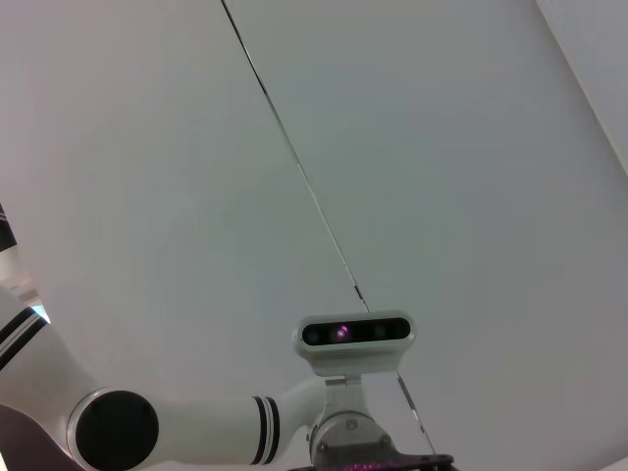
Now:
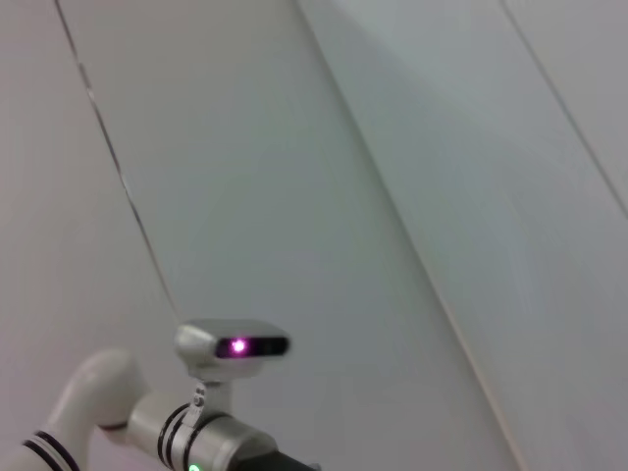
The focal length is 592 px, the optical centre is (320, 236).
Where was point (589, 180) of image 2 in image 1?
out of view
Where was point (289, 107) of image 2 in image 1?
out of view
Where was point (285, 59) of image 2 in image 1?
out of view
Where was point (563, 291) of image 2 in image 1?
out of view
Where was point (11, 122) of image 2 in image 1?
out of view
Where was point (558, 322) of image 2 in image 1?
out of view
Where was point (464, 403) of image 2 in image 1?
out of view
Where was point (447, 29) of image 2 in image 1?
out of view
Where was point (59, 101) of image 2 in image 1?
out of view
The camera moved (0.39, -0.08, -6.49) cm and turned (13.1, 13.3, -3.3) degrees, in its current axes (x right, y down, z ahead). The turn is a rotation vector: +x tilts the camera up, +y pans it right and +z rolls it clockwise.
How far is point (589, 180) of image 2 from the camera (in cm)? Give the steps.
Match in image 1: out of view, so can't triangulate
Depth ≈ 66.9 cm
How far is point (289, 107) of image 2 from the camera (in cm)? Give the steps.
Match in image 1: out of view, so can't triangulate
Depth ≈ 84.2 cm
